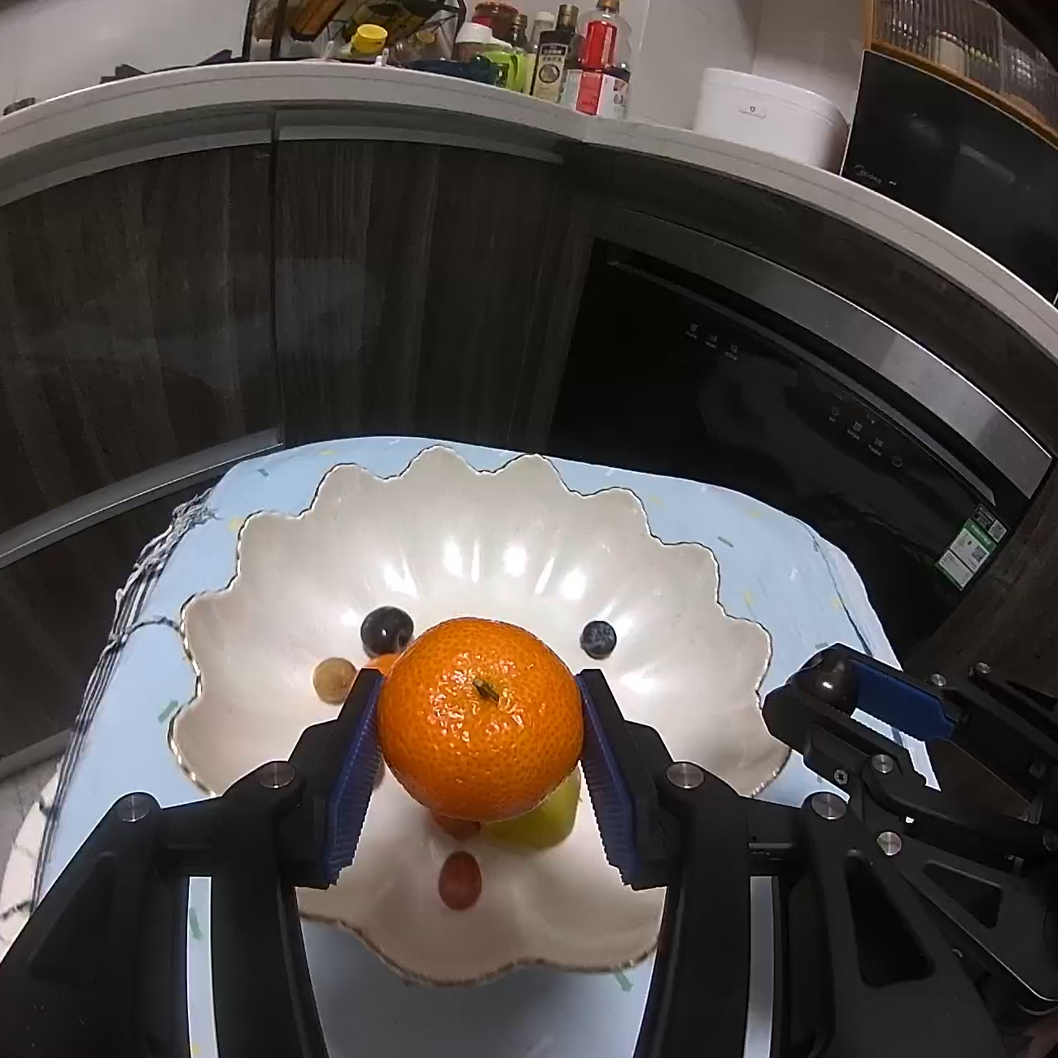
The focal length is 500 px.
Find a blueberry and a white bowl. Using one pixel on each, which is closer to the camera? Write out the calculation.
Blueberry: at (387, 630), depth ≈ 25.3 cm
White bowl: at (442, 541), depth ≈ 30.6 cm
Compare the depths: 25.3 < 30.6
Closer: blueberry
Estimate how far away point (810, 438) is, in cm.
42.8
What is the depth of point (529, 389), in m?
0.722
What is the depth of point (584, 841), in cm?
20.4
